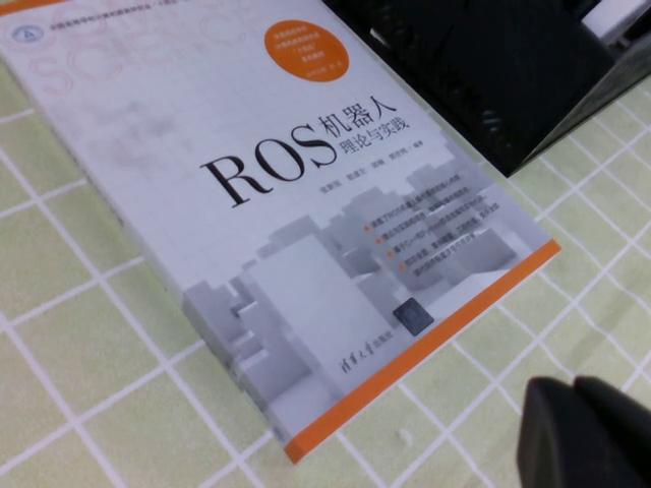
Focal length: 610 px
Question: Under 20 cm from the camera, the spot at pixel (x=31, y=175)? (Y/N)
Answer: N

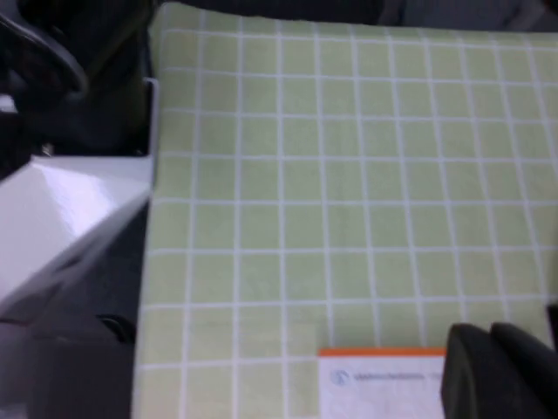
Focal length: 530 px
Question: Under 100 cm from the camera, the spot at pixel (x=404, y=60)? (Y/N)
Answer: Y

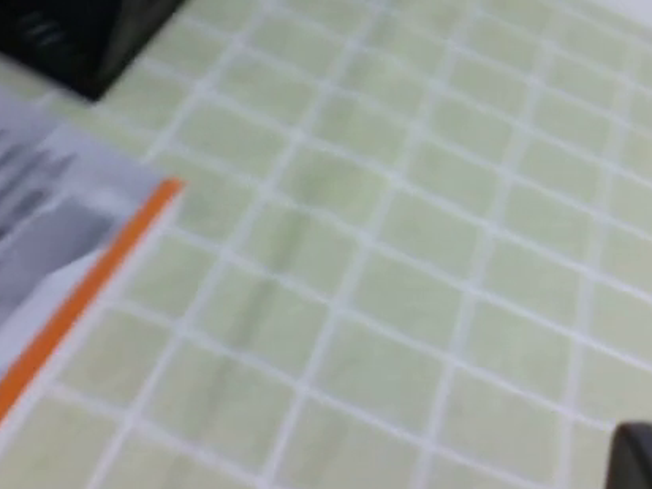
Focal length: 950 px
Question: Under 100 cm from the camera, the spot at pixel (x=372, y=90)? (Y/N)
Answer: Y

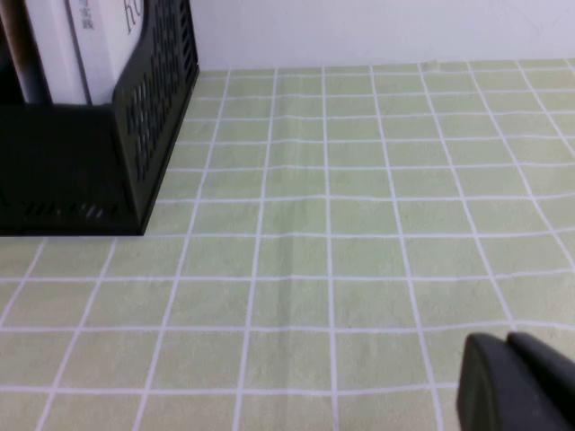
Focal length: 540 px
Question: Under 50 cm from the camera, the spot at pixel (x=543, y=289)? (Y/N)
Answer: Y

